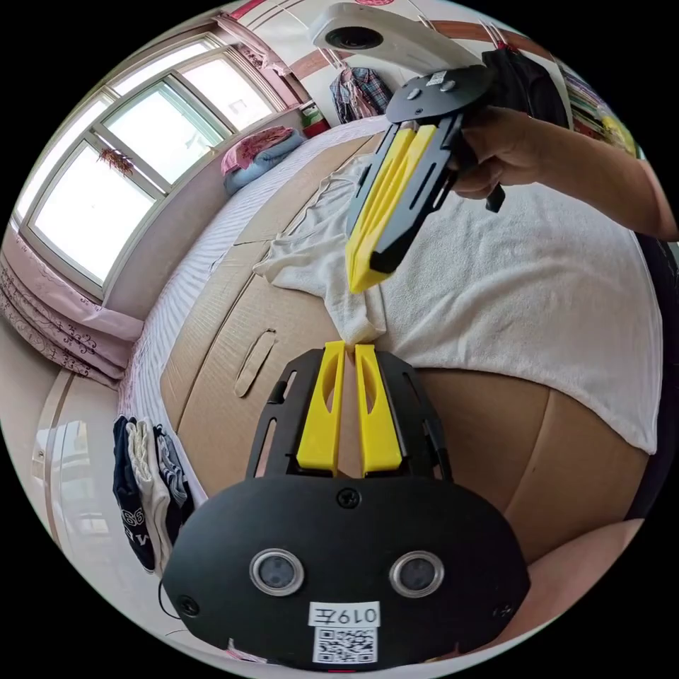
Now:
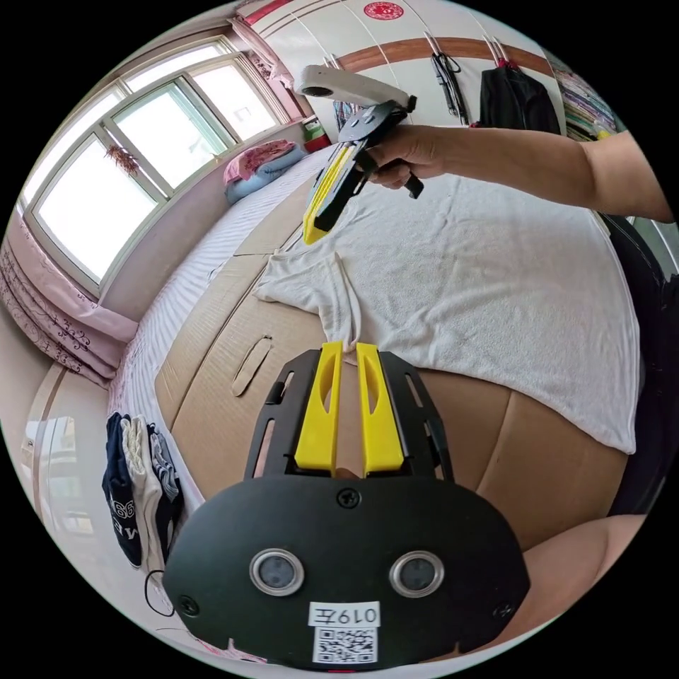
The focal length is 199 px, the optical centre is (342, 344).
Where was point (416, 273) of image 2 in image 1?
[437, 252]
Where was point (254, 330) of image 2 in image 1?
[257, 323]
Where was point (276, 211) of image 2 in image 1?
[276, 196]
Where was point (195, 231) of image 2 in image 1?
[196, 225]
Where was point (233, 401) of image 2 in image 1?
[237, 402]
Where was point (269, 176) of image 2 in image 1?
[268, 163]
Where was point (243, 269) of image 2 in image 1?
[244, 258]
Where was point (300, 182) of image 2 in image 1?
[299, 166]
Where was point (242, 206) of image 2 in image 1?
[241, 196]
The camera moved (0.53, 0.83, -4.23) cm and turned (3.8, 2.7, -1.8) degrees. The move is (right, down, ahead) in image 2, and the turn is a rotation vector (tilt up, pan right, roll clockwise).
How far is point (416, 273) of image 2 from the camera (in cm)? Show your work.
Match in image 1: (437, 252)
Lens distortion: too large to triangulate
Depth ~ 29.9 cm
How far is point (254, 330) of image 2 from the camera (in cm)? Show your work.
Match in image 1: (257, 323)
Lens distortion: small
Without the rotation = (257, 323) rotated by (-3.8, -2.7, 1.8) degrees = (247, 333)
Disparity in x = 247 - 254 = -7 px, too small to triangulate
Depth ~ 40.6 cm
